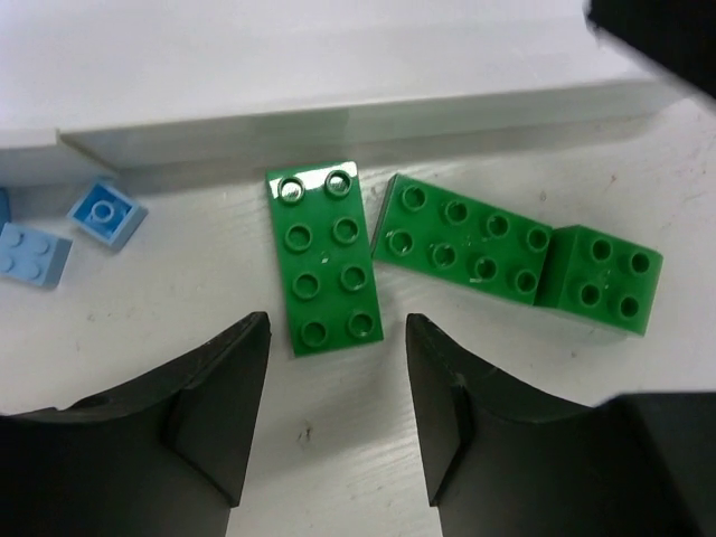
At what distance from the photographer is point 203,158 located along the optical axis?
15.0 cm

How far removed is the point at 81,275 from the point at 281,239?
0.068m

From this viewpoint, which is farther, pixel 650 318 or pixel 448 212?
pixel 650 318

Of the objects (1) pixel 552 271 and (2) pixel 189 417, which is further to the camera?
(1) pixel 552 271

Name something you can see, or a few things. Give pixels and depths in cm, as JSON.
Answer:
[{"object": "two-by-two", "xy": [604, 279], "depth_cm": 15.4}, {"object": "green two-by-four brick", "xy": [324, 261], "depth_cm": 14.8}]

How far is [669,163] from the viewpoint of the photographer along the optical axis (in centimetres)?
18.2

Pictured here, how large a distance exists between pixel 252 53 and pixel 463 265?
0.346 ft

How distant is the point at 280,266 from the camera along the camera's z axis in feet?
0.482

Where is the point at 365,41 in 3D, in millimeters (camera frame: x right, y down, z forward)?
(2, -85, 159)

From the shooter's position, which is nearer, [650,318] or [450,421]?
[450,421]

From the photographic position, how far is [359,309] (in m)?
0.150

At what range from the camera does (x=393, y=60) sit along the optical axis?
0.161 meters

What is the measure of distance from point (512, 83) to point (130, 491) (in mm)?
177

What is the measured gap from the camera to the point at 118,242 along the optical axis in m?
0.140

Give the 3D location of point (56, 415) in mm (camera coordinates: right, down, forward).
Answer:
(-43, 20, 62)

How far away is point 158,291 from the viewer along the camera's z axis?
0.487ft

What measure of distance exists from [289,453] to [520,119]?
0.151 metres

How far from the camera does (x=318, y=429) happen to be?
0.516ft
